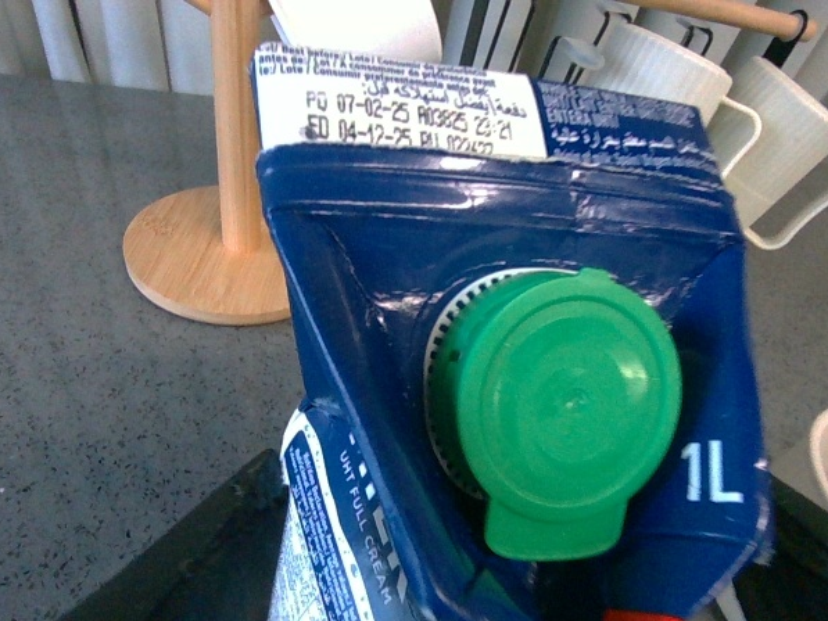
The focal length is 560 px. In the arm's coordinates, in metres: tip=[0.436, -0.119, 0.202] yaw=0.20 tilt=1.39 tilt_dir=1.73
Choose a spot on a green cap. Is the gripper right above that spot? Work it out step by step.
Green cap: pixel (556, 377)
Spot straight below the gripper: (486, 457)
Offset right in the picture: about -0.005 m (measured parallel to the ground, though from here the point appears right of the landing spot)
Offset up in the picture: about -0.019 m (measured parallel to the ground, though from here the point appears above the landing spot)
Picture right, in the arm's axes = (cos(yaw), sin(yaw)) = (cos(0.20), sin(0.20)) = (0.980, 0.199)
Picture up, in the arm's axes = (-sin(yaw), cos(yaw)) = (-0.199, 0.980)
Move = offset right * picture right + offset up * picture up = -0.005 * (0.980, 0.199) + (-0.019) * (-0.199, 0.980) = (-0.001, -0.020) m
New position = tip + move = (0.436, -0.119) + (-0.001, -0.020) = (0.435, -0.139) m
Distance to move = sqrt((-0.001)^2 + (-0.020)^2) = 0.02002 m
Lined up (within 0.02 m)? 0.02002 >= 0.02, so no
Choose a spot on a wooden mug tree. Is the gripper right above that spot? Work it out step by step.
Wooden mug tree: pixel (199, 250)
Spot straight below the gripper: (486, 457)
Offset right in the picture: about -0.124 m
Offset up in the picture: about 0.212 m
Picture right, in the arm's axes = (cos(yaw), sin(yaw)) = (cos(0.20), sin(0.20)) = (0.980, 0.199)
Picture up, in the arm's axes = (-sin(yaw), cos(yaw)) = (-0.199, 0.980)
Move = offset right * picture right + offset up * picture up = -0.124 * (0.980, 0.199) + 0.212 * (-0.199, 0.980) = (-0.164, 0.183) m
New position = tip + move = (0.436, -0.119) + (-0.164, 0.183) = (0.272, 0.064) m
Distance to move = sqrt((-0.164)^2 + 0.183^2) = 0.246 m
Lined up (within 0.02 m)? 0.246 >= 0.02, so no
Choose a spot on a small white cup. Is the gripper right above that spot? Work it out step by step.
Small white cup: pixel (800, 130)
Spot straight below the gripper: (486, 457)
Offset right in the picture: about 0.202 m
Offset up in the picture: about 0.257 m
Picture right, in the arm's axes = (cos(yaw), sin(yaw)) = (cos(0.20), sin(0.20)) = (0.980, 0.199)
Picture up, in the arm's axes = (-sin(yaw), cos(yaw)) = (-0.199, 0.980)
Move = offset right * picture right + offset up * picture up = 0.202 * (0.980, 0.199) + 0.257 * (-0.199, 0.980) = (0.147, 0.292) m
New position = tip + move = (0.436, -0.119) + (0.147, 0.292) = (0.583, 0.173) m
Distance to move = sqrt(0.147^2 + 0.292^2) = 0.327 m
Lined up (within 0.02 m)? 0.327 >= 0.02, so no
